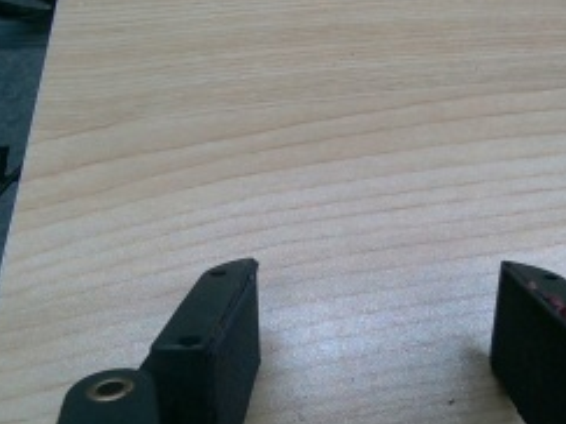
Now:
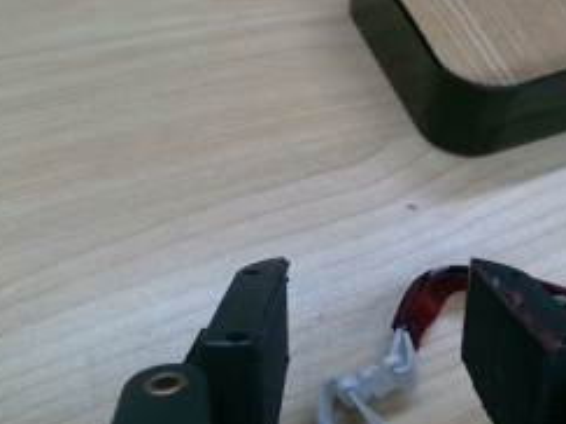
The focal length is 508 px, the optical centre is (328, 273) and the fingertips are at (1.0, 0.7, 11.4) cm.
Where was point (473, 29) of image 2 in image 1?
out of view
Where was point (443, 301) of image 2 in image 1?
out of view
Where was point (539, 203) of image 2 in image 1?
out of view
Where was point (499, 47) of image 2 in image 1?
out of view
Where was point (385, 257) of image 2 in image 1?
out of view
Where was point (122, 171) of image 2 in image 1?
[374, 55]
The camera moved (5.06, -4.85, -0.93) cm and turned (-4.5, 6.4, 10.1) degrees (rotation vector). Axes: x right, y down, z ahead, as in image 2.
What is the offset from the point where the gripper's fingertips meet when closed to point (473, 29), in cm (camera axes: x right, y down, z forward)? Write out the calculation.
Same point in image 1: out of view, so can't triangulate
Depth ≈ 18.3 cm
Right of the camera = (x - centre x) * depth / focal length = (473 - 328) * 18.3 / 508 = 5.2 cm
Down from the camera = (y - centre y) * depth / focal length = (29 - 273) * 18.3 / 508 = -8.8 cm
From the fingertips = (right, down, depth) - fingertips = (5.2, -8.8, 18.3) - (1.0, 0.7, 11.4) = (4.2, -9.5, 6.9) cm
Between the fingers? no
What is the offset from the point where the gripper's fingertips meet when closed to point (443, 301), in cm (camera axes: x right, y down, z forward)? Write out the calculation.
Same point in image 1: out of view, so can't triangulate
Depth ≈ 14.4 cm
Right of the camera = (x - centre x) * depth / focal length = (443 - 328) * 14.4 / 508 = 3.3 cm
Down from the camera = (y - centre y) * depth / focal length = (301 - 273) * 14.4 / 508 = 0.8 cm
From the fingertips = (right, down, depth) - fingertips = (3.3, 0.8, 14.4) - (1.0, 0.7, 11.4) = (2.3, 0.1, 3.0) cm
Between the fingers? no
